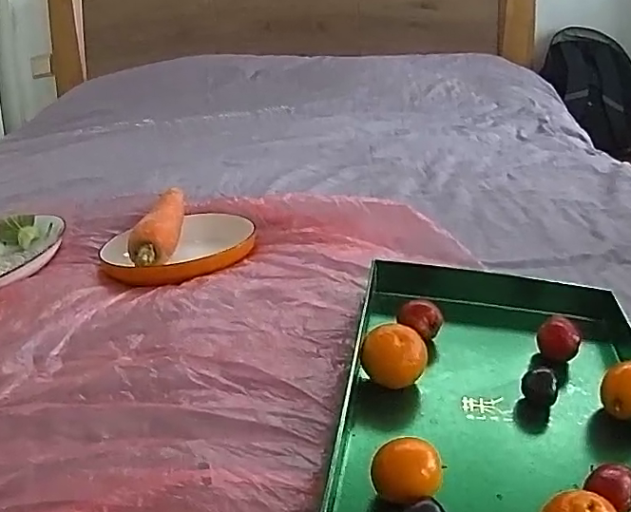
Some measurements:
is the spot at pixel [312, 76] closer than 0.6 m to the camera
No
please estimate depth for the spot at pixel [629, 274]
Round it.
Roughly 0.6 m
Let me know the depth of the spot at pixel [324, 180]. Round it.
Roughly 0.9 m
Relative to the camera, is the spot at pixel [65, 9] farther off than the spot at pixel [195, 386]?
Yes
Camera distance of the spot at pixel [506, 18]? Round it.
Roughly 1.7 m
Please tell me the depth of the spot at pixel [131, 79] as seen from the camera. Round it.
Roughly 1.6 m
